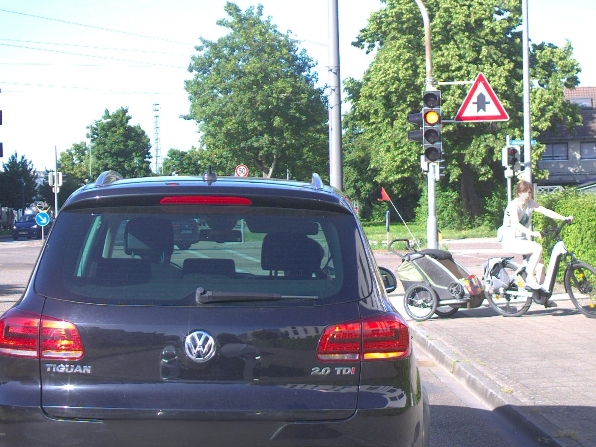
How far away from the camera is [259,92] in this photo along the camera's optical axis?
66.0 meters

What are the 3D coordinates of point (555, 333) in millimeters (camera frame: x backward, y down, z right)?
(-14276, 1224, 2877)

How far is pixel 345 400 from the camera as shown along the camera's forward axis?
4720mm

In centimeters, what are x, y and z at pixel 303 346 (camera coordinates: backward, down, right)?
(-476, 46, 2)

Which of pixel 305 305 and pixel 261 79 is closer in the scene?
pixel 305 305

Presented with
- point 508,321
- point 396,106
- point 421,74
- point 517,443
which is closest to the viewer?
point 517,443

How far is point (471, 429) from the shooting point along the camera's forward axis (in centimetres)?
905

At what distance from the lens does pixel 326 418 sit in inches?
184

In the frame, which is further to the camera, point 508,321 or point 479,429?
point 508,321

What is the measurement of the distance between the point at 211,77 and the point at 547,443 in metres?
60.8

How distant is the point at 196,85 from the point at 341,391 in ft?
217

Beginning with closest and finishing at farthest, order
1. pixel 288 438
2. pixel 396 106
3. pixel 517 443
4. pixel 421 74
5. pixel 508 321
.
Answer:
pixel 288 438 → pixel 517 443 → pixel 508 321 → pixel 421 74 → pixel 396 106

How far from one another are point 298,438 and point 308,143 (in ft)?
209

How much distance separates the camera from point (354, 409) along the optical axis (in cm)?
472

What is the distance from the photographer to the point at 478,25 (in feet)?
167

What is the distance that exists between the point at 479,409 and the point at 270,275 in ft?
17.8

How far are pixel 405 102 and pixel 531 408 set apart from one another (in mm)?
40446

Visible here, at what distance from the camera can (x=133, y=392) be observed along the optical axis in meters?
4.60

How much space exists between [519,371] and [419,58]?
128ft

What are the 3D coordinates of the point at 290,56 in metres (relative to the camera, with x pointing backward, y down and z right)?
(-67.17, -8.71, -0.37)

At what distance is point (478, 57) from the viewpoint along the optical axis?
1944 inches

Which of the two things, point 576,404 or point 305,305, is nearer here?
point 305,305

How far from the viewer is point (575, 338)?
45.2 ft
